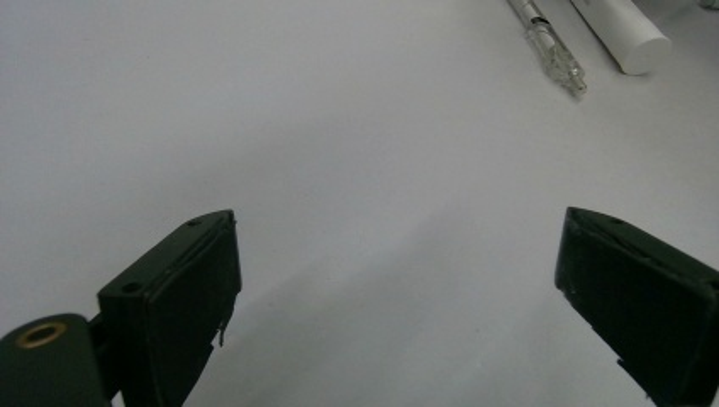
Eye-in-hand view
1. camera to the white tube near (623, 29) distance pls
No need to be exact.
22 centimetres
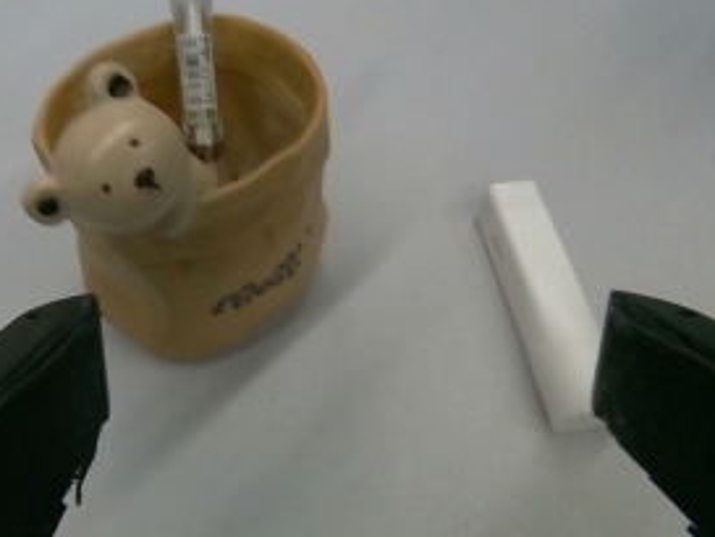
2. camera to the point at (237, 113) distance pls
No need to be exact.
19 centimetres
